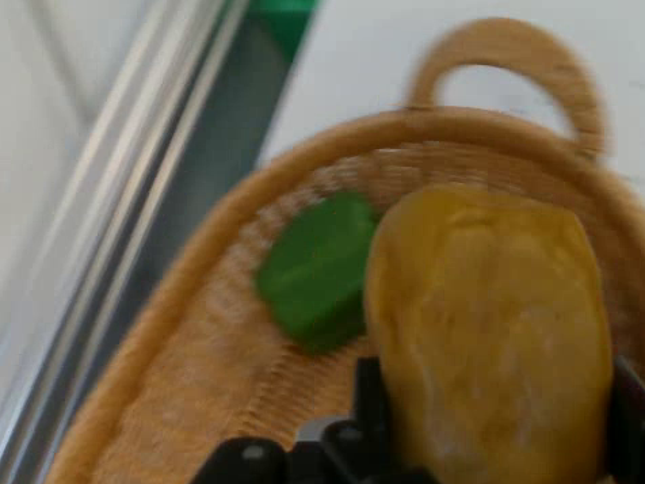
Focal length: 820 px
The distance between the camera and the spot at pixel (634, 38) comes out to 48.0 cm.
The camera is separated from the spot at pixel (198, 60) by 62.9 cm.
The distance between the lens and the spot at pixel (525, 471) is 15.0 cm.
The spot at pixel (603, 22) lies at roughly 49.3 cm from the camera.
Of the spot at pixel (637, 308) and the spot at pixel (11, 442), nearest the camera position is the spot at pixel (637, 308).
The segment joining the spot at pixel (102, 167) and the spot at pixel (11, 442) has a length of 20.1 cm.
Taking depth into account, the spot at pixel (637, 308) and the spot at pixel (603, 22) are 21.0 cm apart.
